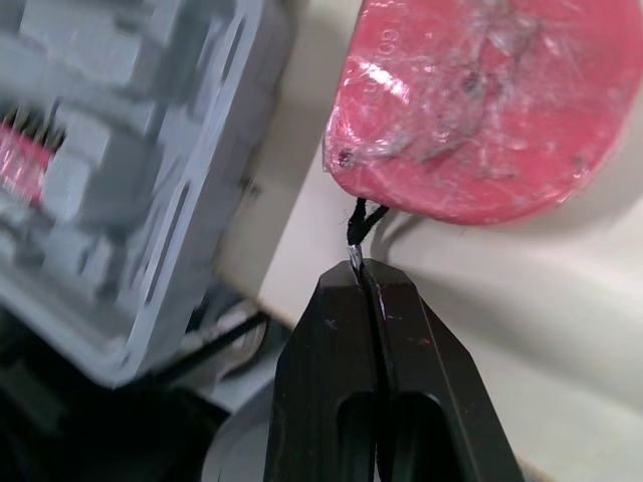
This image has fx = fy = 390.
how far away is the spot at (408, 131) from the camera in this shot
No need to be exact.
About 8 centimeters
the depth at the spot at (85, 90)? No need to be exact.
About 13 centimeters
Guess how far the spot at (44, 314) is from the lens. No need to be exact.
About 13 centimeters
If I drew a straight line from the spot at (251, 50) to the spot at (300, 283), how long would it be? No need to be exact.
About 6 centimeters
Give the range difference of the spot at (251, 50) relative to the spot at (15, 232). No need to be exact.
About -5 centimeters
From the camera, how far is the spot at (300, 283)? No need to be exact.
About 11 centimeters
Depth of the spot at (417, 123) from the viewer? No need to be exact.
About 8 centimeters
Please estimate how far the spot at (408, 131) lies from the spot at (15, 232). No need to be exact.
About 14 centimeters
